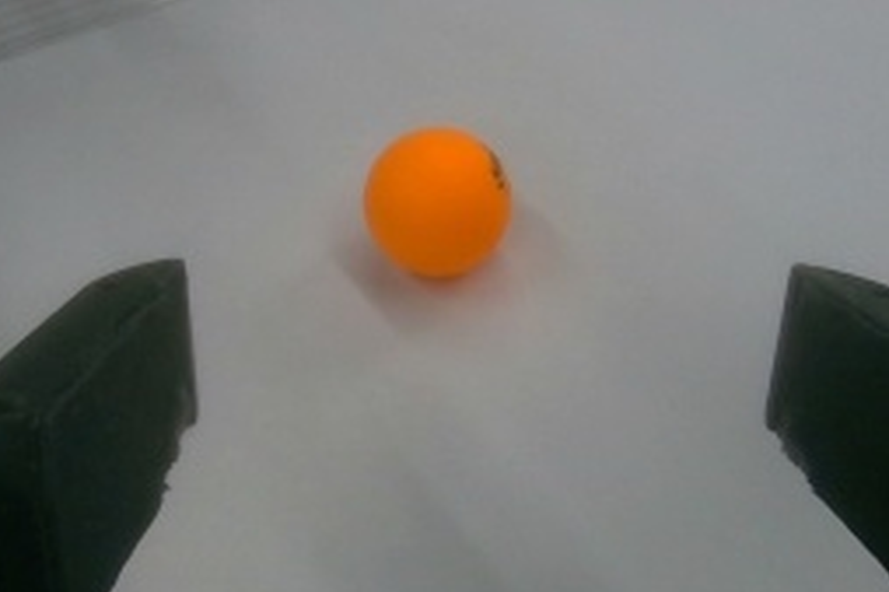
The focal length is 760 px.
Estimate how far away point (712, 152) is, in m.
0.26
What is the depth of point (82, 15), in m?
0.31
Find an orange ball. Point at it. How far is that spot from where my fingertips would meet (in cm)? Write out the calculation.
Where the fingertips would meet: pixel (471, 292), depth ~ 11.2 cm
Orange ball: pixel (435, 204), depth ~ 19.6 cm
Ahead = object depth - fingertip depth = 19.6 - 11.2 = 8.4 cm
Right of the fingertips ~ -0.3 cm
Down from the fingertips ~ -1.8 cm
Distance = sqrt(ahead**2 + right**2 + down**2) = sqrt(8.4**2 + (-0.3)**2 + (-1.8)**2) = 8.6 cm
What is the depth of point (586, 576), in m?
0.17
